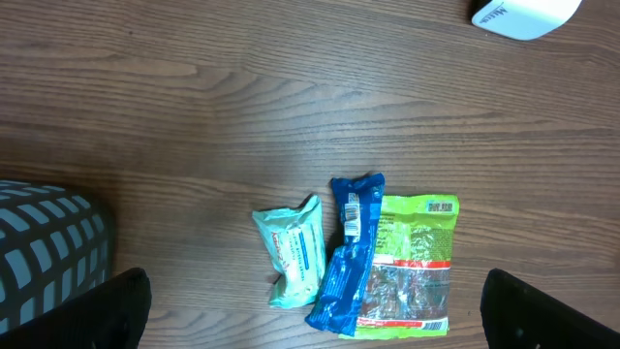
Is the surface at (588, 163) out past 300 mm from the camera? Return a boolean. True
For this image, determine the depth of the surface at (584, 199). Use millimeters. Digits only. 429
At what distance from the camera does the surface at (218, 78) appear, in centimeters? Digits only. 34.4
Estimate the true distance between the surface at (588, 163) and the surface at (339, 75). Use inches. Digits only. 14.3
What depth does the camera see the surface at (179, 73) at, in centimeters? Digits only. 33.8
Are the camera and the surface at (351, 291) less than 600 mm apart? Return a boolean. True
